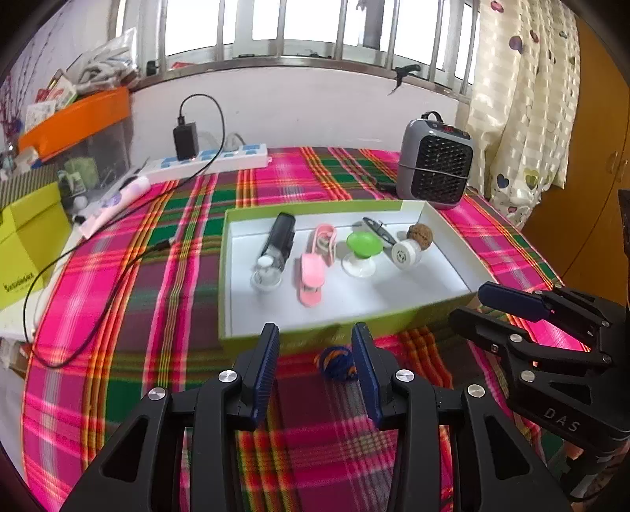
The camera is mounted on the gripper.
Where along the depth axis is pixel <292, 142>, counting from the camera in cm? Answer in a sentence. Looking through the camera, pixel <292, 142> is about 54.3 cm away.
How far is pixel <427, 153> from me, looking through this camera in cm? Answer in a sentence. Relative to the camera, pixel <427, 153> sits at a depth of 27.7 cm.
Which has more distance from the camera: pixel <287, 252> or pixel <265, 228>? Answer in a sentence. Comparing how far pixel <265, 228> and pixel <287, 252> are from the camera, the farther is pixel <265, 228>.
